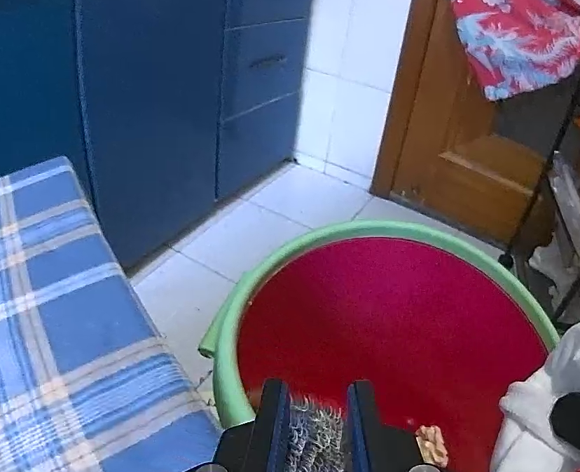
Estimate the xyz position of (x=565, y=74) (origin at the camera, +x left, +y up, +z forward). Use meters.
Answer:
(-0.558, 0.351, 0.719)

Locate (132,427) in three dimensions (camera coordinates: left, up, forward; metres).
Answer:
(0.072, -0.083, 0.169)

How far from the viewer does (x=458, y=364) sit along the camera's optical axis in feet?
1.168

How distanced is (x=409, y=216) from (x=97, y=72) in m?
0.971

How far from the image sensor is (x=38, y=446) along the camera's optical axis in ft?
0.502

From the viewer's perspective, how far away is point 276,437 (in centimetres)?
8.8

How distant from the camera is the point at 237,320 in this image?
9.65 inches

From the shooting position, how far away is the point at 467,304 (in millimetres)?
334

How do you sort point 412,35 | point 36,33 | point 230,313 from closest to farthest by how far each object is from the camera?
point 230,313 → point 36,33 → point 412,35

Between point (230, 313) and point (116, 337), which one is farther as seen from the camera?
point (230, 313)

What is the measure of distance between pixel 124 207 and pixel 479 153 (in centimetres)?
93.6

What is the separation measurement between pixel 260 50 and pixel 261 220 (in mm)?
467

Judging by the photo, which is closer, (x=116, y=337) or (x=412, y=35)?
(x=116, y=337)

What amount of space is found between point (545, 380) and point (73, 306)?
238mm

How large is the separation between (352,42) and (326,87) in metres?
0.172

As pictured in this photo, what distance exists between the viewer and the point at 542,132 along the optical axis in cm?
98.9

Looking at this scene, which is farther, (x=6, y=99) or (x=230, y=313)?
(x=6, y=99)

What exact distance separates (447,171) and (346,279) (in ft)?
3.232

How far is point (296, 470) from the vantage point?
0.114 m

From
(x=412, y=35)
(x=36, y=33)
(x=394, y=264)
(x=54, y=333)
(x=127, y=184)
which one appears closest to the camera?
(x=54, y=333)

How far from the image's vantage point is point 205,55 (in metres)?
0.892

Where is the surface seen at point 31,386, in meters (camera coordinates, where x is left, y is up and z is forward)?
(0.129, -0.070, 0.176)

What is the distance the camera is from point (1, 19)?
463 millimetres
